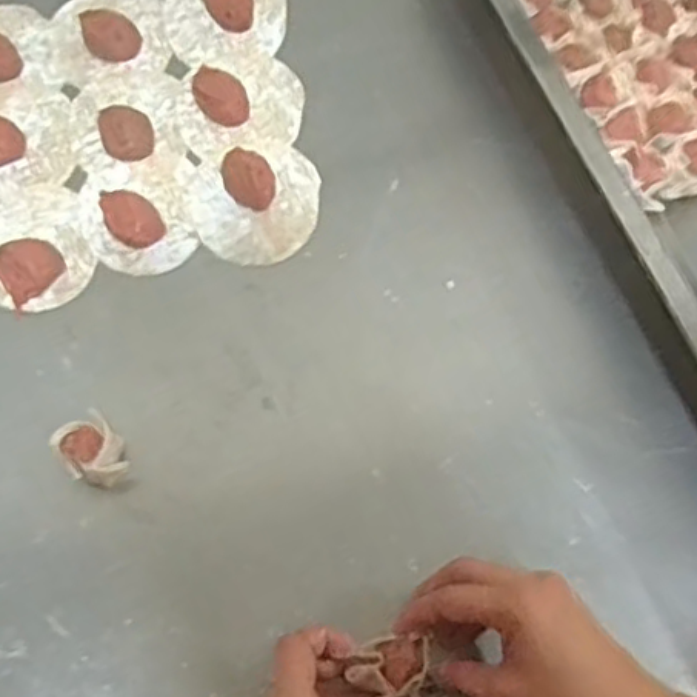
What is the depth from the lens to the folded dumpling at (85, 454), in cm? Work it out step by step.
Edge pixels: (70, 421), (115, 487)
Physical size parallel to the image plane: about 4.6 cm
Size in pixels = sqrt((115 - 70)^2 + (487 - 421)^2) = 80 px
Focal length: about 880 px
Distance = focal length * physical size / size in pixels = 880 * 4.6 / 80 = 50.6 cm
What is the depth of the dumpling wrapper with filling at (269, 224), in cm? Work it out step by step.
Edge pixels: (187, 204), (320, 204)
Physical size parallel to the image plane: about 8.3 cm
Size in pixels = 320 - 187 = 133 px
Distance = focal length * physical size / size in pixels = 880 * 8.3 / 133 = 54.9 cm
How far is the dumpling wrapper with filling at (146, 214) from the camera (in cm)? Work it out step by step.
Edge pixels: (148, 156), (148, 276)
Physical size parallel to the image plane: about 7.5 cm
Size in pixels = 276 - 156 = 120 px
Distance = focal length * physical size / size in pixels = 880 * 7.5 / 120 = 55.0 cm
